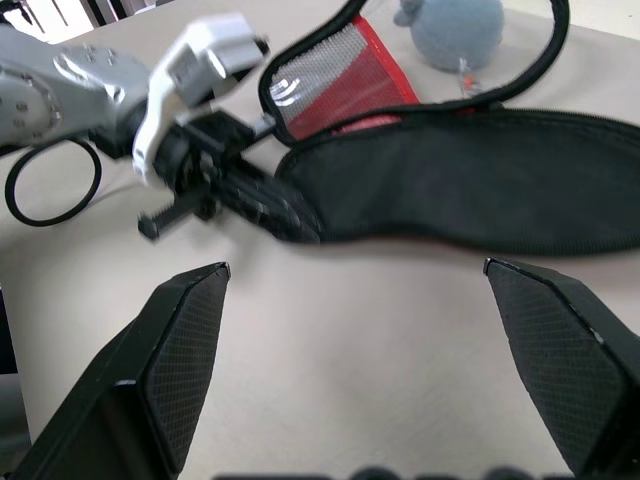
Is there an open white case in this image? no
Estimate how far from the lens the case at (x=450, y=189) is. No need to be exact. roughly 26 cm
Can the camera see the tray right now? no
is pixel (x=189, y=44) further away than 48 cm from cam no
